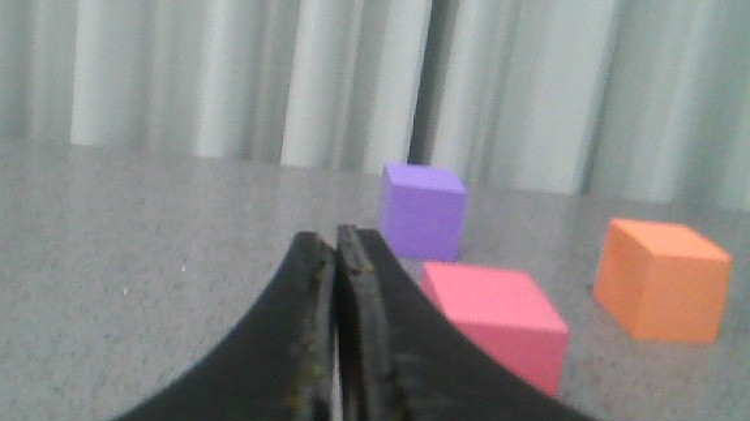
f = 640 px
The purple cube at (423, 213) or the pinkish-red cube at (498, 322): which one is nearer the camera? The pinkish-red cube.
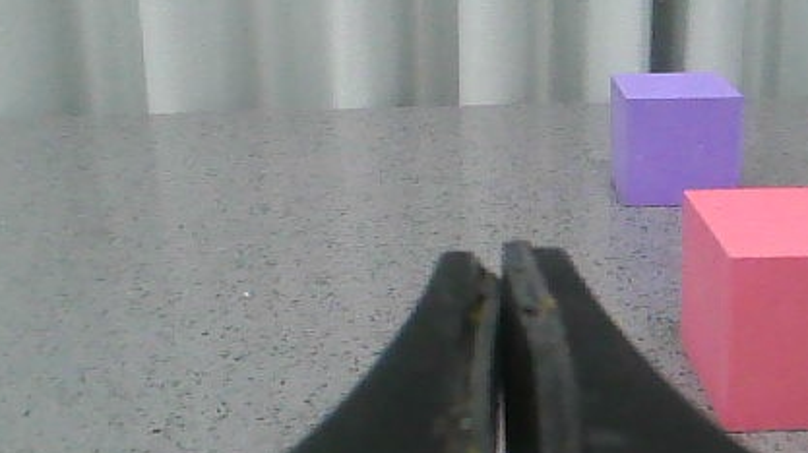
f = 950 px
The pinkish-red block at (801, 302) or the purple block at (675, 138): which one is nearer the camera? The pinkish-red block.
